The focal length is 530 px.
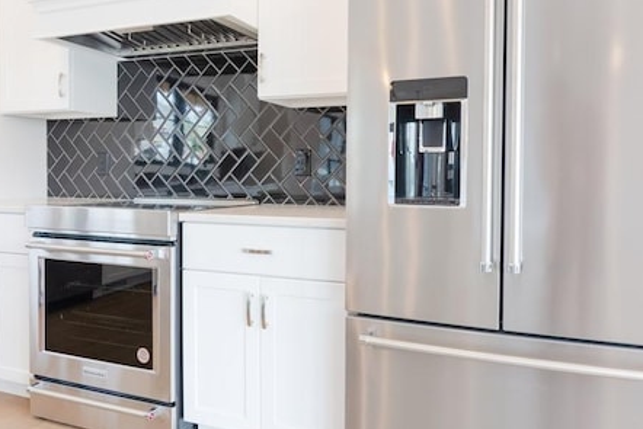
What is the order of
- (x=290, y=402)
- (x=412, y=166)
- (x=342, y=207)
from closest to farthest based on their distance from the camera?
(x=412, y=166)
(x=290, y=402)
(x=342, y=207)

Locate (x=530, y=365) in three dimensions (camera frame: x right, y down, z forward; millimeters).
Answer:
(548, 395, 1413)

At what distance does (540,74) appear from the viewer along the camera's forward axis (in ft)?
4.47

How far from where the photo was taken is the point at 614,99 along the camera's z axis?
131 cm

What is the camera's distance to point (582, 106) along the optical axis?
133 centimetres

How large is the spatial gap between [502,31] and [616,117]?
36 centimetres

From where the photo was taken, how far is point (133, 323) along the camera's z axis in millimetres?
2200

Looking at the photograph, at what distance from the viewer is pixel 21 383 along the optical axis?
2.59 m

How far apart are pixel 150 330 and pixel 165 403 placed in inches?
11.3

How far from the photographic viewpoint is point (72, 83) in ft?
9.13

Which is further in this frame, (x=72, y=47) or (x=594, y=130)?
(x=72, y=47)

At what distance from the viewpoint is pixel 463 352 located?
149cm

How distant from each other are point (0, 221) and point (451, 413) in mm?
2209

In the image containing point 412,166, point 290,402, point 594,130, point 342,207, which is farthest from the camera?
point 342,207

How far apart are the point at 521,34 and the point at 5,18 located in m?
2.81

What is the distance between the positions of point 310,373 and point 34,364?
1.32 meters

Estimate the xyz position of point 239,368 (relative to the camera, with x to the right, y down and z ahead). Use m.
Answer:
(-0.31, 0.58, 2.05)

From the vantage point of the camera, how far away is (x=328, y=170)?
8.29 feet

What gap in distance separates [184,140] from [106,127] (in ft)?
1.82

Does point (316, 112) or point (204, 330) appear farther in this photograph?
point (316, 112)

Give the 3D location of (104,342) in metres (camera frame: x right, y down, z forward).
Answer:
(-0.90, 0.53, 2.26)

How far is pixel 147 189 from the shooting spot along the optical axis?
2.98m
